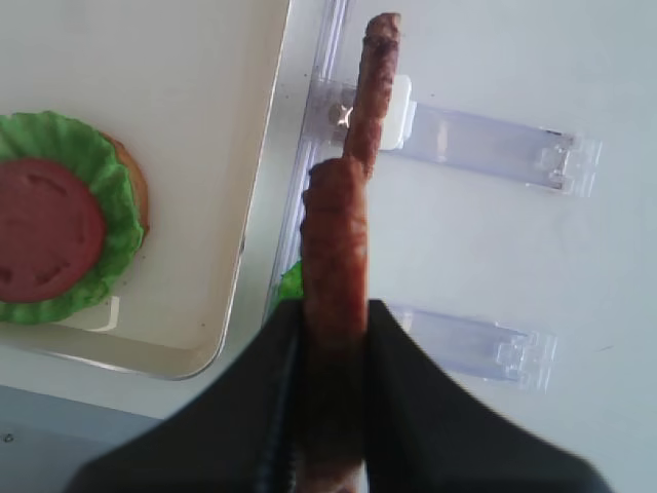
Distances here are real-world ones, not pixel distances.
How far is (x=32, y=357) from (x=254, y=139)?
0.644ft

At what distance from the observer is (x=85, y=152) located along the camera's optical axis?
28.6 cm

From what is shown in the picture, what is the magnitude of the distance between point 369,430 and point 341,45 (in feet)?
0.842

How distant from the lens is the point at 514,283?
1.035 feet

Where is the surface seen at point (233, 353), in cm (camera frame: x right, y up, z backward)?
(-6.2, -7.8, -31.7)

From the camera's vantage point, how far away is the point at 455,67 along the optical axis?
30.4 cm

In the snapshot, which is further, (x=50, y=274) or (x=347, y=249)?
(x=50, y=274)

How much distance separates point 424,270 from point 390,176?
2.48 inches

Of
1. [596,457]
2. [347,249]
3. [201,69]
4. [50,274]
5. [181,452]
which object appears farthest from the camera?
[596,457]

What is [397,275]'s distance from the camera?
0.315 metres

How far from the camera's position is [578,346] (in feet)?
1.047

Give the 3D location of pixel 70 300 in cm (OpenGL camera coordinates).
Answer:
(-14.8, -4.0, -28.7)

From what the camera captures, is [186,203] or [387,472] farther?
[186,203]

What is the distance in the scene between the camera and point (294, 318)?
0.106 metres

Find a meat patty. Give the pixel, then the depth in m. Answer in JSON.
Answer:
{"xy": [334, 258], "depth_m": 0.101}

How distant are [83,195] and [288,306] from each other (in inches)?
8.40

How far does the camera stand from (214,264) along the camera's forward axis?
312 mm

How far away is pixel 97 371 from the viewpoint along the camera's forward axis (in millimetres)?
320
